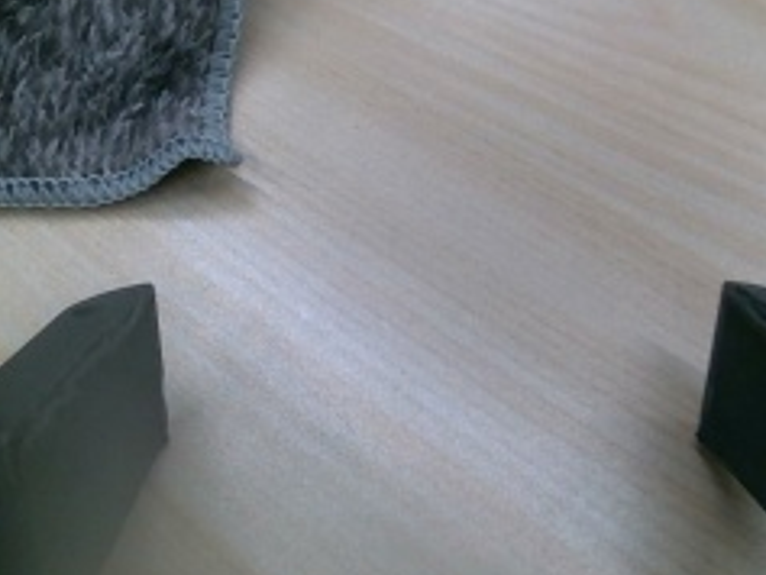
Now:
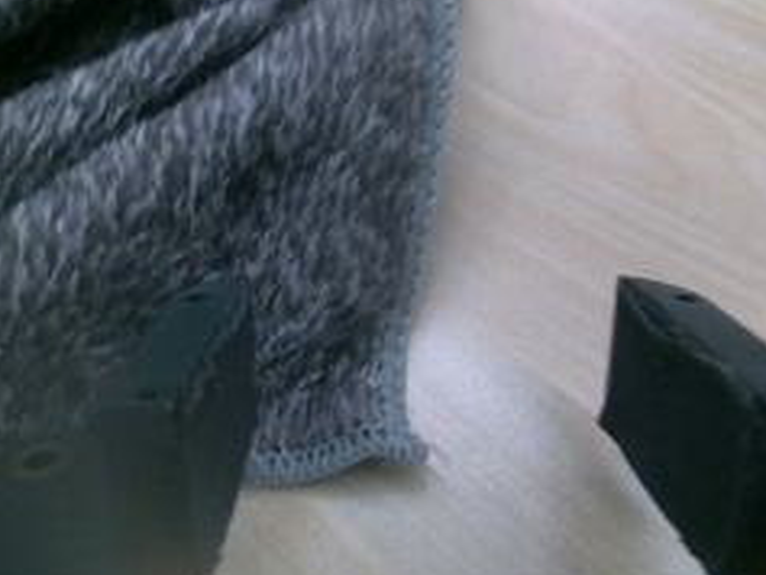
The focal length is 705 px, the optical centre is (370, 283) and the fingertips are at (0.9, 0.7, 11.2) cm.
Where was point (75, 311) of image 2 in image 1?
out of view
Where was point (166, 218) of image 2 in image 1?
out of view
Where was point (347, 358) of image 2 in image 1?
[169, 93]
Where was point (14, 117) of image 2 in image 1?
out of view
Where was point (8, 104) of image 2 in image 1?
out of view
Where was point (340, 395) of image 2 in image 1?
[161, 120]
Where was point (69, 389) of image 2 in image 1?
out of view
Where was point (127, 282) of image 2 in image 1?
out of view
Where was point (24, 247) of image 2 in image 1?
out of view
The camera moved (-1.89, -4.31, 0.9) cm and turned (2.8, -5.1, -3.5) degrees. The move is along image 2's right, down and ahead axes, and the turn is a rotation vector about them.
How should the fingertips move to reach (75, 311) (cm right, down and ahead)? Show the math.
Same point in image 1: out of view, so can't triangulate
Depth ≈ 10.6 cm
Right of the camera = (x - centre x) * depth / focal length = (75 - 370) * 10.6 / 705 = -4.4 cm
Down from the camera = (y - centre y) * depth / focal length = (311 - 283) * 10.6 / 705 = 0.4 cm
From the fingertips = (right, down, depth) - fingertips = (-4.4, 0.4, 10.6) - (0.9, 0.7, 11.2) = (-5.3, -0.3, -0.6) cm
If I closed now, would that point be between the fingertips? no
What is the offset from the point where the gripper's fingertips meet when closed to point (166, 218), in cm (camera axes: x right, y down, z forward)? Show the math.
Same point in image 1: out of view, so can't triangulate
Depth ≈ 11.1 cm
Right of the camera = (x - centre x) * depth / focal length = (166 - 370) * 11.1 / 705 = -3.2 cm
Down from the camera = (y - centre y) * depth / focal length = (218 - 283) * 11.1 / 705 = -1.0 cm
From the fingertips = (right, down, depth) - fingertips = (-3.2, -1.0, 11.1) - (0.9, 0.7, 11.2) = (-4.1, -1.7, -0.1) cm
If I closed now, would that point be between the fingertips? maybe
